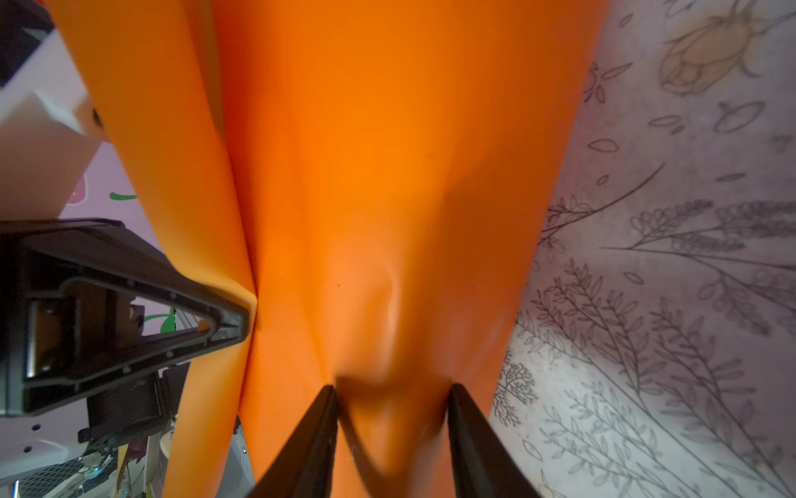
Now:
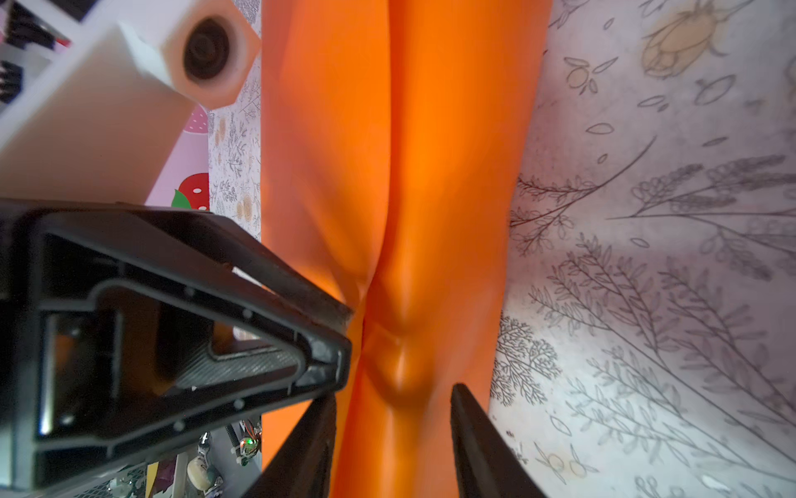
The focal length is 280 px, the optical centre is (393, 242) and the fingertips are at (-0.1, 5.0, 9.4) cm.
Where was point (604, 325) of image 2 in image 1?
[586, 358]
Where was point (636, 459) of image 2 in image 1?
[605, 492]
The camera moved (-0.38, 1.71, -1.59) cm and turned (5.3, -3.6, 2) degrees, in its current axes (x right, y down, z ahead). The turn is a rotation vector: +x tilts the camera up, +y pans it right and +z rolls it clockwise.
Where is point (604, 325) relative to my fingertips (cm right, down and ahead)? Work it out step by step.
In image 1: (586, 358)
Lens distortion: small
Without the rotation = (586, 358) rotated by (-5.3, 3.6, -2) degrees = (628, 388)
Disparity in y = 388 - 325 = 63 px
Pixels from centre = 388 - 242 = 146 px
Depth = (focal length * move down - pixels from centre * move ahead) / disparity = (280 * 1.71 - 146 * (-1.59)) / 63 = (478.8 - (-232.14)) / 63 = 710.94 / 63 = 11.3 cm
Right of the camera: about 8.5 cm
Down from the camera: about 3.1 cm
From the fingertips = (right, down, depth) - fingertips = (8.5, 3.1, 11.3) - (-0.1, 5.0, 9.4) = (8.6, -1.9, 1.9) cm
Would the fingertips close on that exact spot? no
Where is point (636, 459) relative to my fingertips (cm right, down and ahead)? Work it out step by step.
In image 1: (605, 492)
Lens distortion: small
Without the rotation = (605, 492) rotated by (-5.3, 3.6, -2) degrees = (668, 550)
Disparity in y = 550 - 459 = 91 px
Pixels from centre = 550 - 242 = 308 px
Depth = (focal length * move down - pixels from centre * move ahead) / disparity = (280 * 1.71 - 308 * (-1.59)) / 91 = (478.8 - (-489.72)) / 91 = 968.52 / 91 = 10.6 cm
Right of the camera: about 9.2 cm
Down from the camera: about 7.7 cm
From the fingertips = (right, down, depth) - fingertips = (9.2, 7.7, 10.6) - (-0.1, 5.0, 9.4) = (9.3, 2.7, 1.2) cm
Would the fingertips close on that exact spot? no
